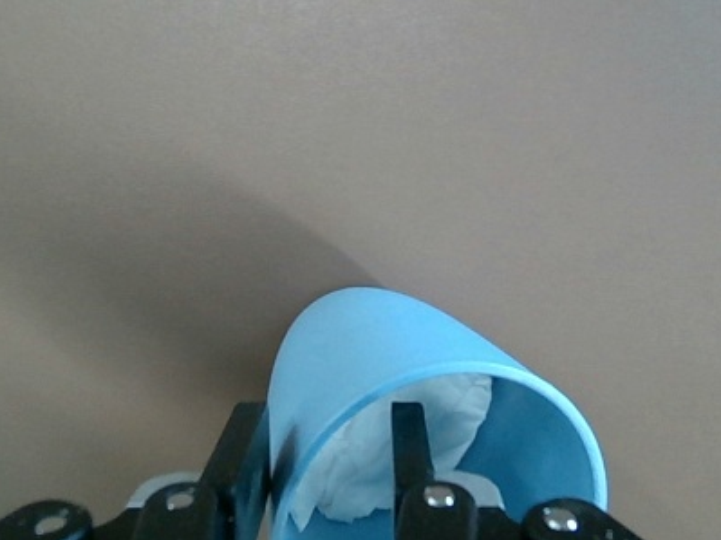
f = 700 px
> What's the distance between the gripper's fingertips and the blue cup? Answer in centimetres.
About 2.5 centimetres
